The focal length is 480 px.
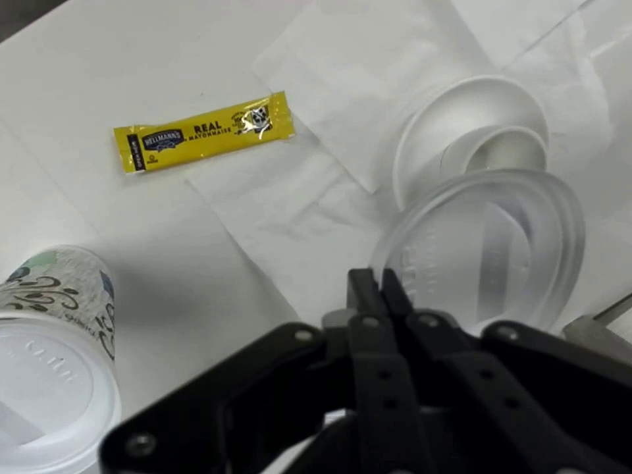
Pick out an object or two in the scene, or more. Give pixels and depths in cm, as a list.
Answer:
- translucent cup lid [456,250]: 19.5 cm
- yellow mayonnaise packet [206,131]: 30.0 cm
- patterned paper cup [60,289]: 24.2 cm

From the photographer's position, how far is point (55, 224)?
30.1 cm

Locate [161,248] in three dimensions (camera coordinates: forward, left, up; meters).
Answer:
(0.327, 0.107, -0.008)

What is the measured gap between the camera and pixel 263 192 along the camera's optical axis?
331 mm

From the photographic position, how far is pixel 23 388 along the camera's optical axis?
0.221 metres

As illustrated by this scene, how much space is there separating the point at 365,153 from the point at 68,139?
193 millimetres

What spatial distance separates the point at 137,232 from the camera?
0.318m

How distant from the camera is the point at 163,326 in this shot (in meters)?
0.348

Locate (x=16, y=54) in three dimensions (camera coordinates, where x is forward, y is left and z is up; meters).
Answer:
(0.263, 0.168, 0.103)

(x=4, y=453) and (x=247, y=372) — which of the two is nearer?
(x=247, y=372)

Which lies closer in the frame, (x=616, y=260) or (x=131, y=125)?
(x=131, y=125)

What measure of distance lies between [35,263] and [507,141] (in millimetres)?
325

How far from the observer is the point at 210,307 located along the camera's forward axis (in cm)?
35.4

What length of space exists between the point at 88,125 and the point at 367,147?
18.2cm

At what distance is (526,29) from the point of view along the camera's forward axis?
341mm

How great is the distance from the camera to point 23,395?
22.3 cm

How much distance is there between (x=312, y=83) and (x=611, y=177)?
10.49 inches

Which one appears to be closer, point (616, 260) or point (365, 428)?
point (365, 428)
